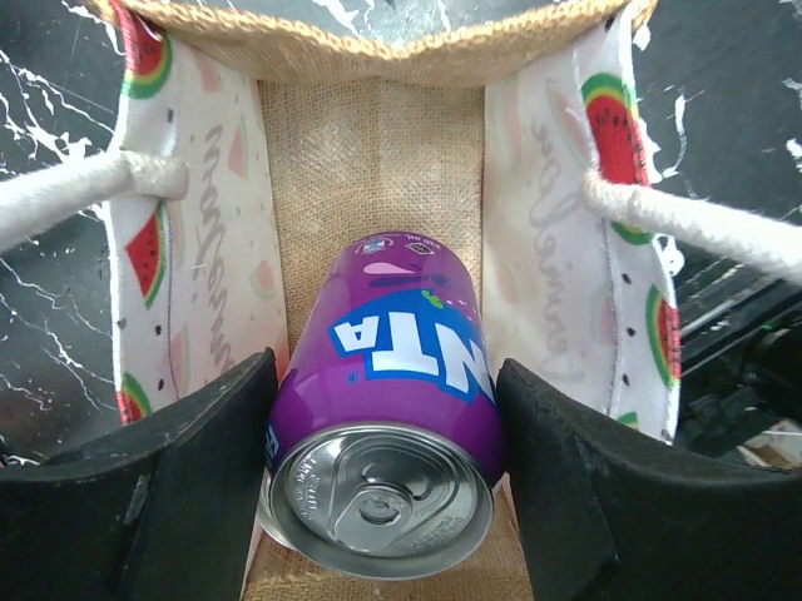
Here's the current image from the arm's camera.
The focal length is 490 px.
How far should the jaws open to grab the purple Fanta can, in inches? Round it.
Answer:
I'd say 2 in.
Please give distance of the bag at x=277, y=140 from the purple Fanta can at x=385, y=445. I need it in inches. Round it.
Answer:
The distance is about 8 in.
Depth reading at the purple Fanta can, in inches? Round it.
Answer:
Around 4 in.
